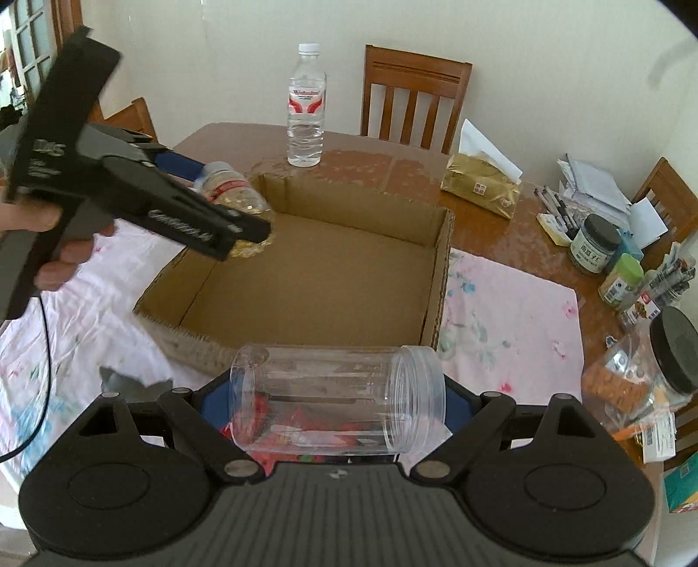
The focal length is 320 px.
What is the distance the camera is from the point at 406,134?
3.662 feet

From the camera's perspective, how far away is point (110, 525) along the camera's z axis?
3.2 centimetres

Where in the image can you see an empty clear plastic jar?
(336, 397)

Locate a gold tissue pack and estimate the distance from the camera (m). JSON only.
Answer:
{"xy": [480, 186], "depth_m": 0.460}

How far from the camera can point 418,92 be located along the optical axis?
98.5cm

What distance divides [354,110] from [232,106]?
1.892 feet

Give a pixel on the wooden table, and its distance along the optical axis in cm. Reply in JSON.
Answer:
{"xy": [371, 157], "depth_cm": 56.8}

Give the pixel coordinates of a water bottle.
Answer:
(306, 109)

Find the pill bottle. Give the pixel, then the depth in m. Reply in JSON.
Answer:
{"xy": [236, 192], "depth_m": 0.220}

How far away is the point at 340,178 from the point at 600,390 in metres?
0.489

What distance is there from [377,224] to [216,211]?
270 millimetres

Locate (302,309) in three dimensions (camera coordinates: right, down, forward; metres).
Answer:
(-0.037, 0.010, 0.331)

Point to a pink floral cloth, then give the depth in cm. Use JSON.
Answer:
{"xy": [506, 332], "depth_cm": 33.7}

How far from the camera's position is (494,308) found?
357 mm

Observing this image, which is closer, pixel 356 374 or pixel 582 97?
pixel 356 374

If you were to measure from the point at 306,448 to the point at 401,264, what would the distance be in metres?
0.301

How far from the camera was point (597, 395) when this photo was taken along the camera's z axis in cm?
26.3

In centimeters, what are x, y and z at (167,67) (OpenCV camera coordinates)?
(-84.1, -113.8, 111.7)

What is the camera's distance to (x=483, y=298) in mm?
366

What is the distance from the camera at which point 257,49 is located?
1015 mm

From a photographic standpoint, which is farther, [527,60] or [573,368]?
[527,60]

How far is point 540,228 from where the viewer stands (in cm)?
46.9
